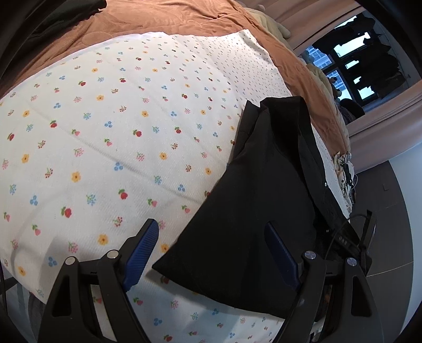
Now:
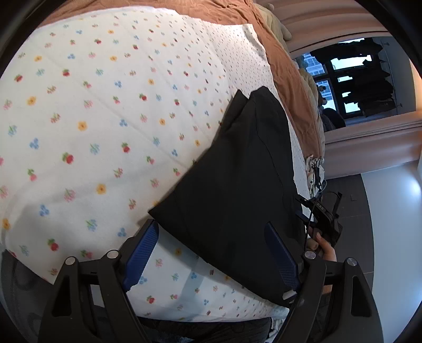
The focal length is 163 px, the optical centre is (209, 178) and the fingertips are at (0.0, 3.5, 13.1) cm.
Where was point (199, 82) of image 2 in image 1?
[201, 102]
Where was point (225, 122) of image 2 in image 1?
[238, 139]
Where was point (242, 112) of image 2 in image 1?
[255, 126]
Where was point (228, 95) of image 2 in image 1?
[238, 109]
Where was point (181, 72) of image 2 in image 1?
[178, 95]
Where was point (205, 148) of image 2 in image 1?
[218, 174]
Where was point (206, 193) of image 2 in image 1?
[222, 230]
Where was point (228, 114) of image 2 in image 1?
[240, 130]
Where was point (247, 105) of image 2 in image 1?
[260, 116]
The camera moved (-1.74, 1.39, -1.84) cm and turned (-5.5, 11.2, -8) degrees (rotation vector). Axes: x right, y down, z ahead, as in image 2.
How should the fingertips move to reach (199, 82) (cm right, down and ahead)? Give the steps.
In image 1: (201, 102)
Lens distortion: too large to triangulate
Depth by eye ≈ 19.7 cm
Right of the camera ≈ -1.5 cm
Down from the camera ≈ -13.2 cm
From the fingertips = (right, down, depth) - fingertips = (-1.5, -13.2, 19.7) - (0.0, 3.5, 13.1) = (-1.5, -16.7, 6.6) cm
Between the fingers? no
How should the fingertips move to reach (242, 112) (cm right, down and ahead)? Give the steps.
In image 1: (255, 126)
Lens distortion: too large to triangulate
Depth by eye ≈ 24.5 cm
Right of the camera ≈ 5.3 cm
Down from the camera ≈ -10.7 cm
From the fingertips = (right, down, depth) - fingertips = (5.3, -10.7, 24.5) - (0.0, 3.5, 13.1) = (5.3, -14.2, 11.4) cm
Between the fingers? no
